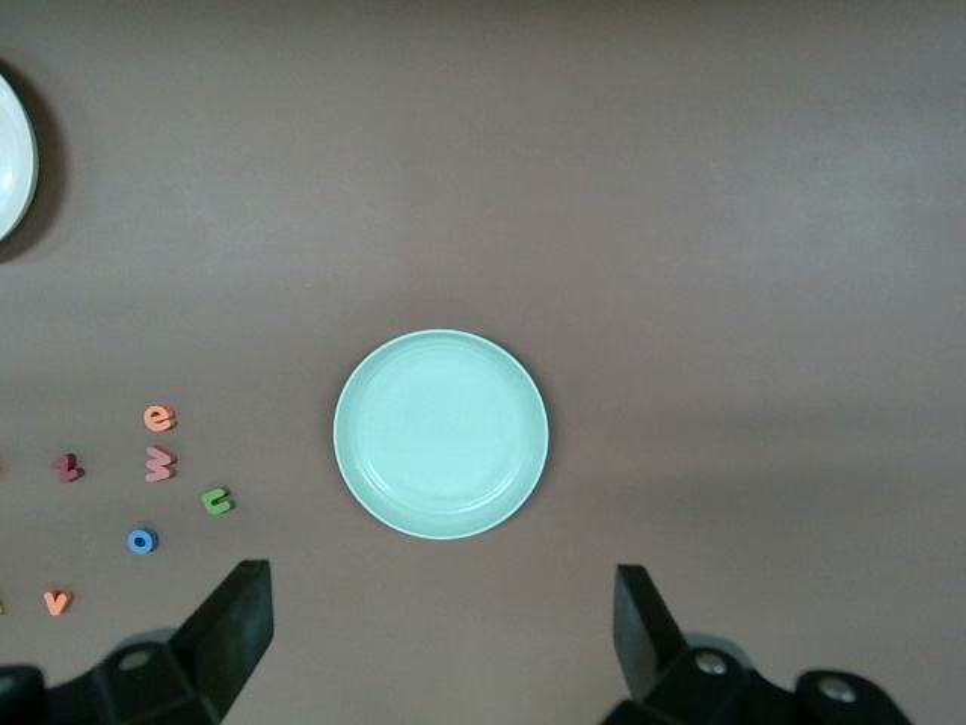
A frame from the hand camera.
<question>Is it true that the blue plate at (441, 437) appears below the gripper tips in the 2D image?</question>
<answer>No.</answer>
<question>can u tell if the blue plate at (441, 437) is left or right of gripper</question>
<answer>Left.</answer>
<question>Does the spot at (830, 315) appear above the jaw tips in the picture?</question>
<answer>Yes.</answer>
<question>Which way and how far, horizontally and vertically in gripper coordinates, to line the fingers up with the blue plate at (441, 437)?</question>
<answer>2.9 cm to the left / 5.5 cm down.</answer>
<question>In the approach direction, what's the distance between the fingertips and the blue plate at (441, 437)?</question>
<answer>39.1 cm.</answer>
